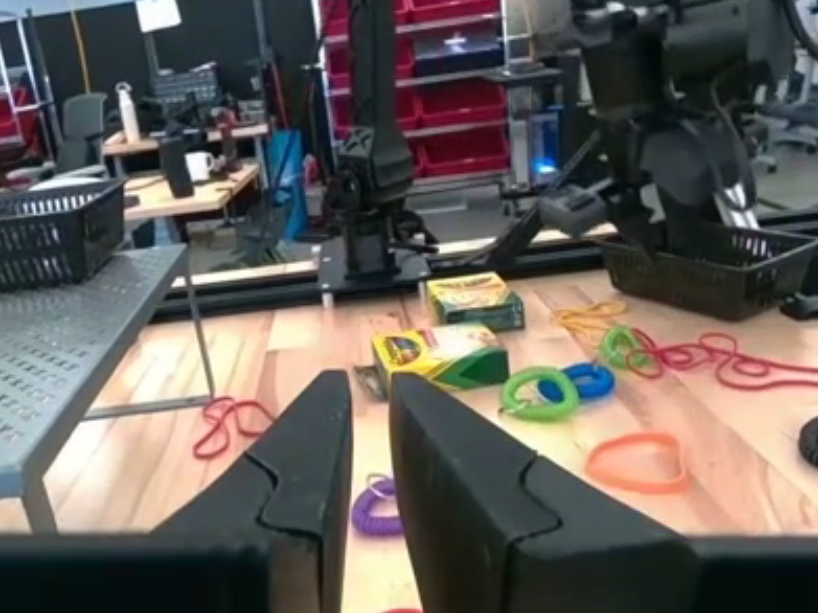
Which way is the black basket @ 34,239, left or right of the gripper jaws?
left
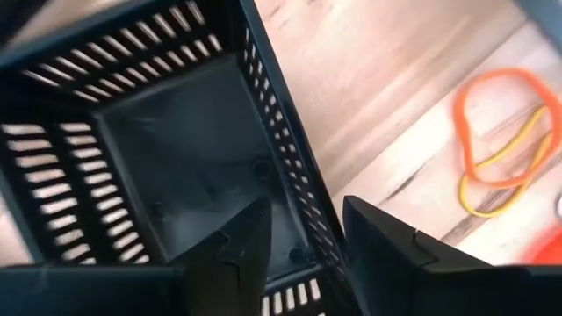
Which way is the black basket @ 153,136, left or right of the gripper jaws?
left
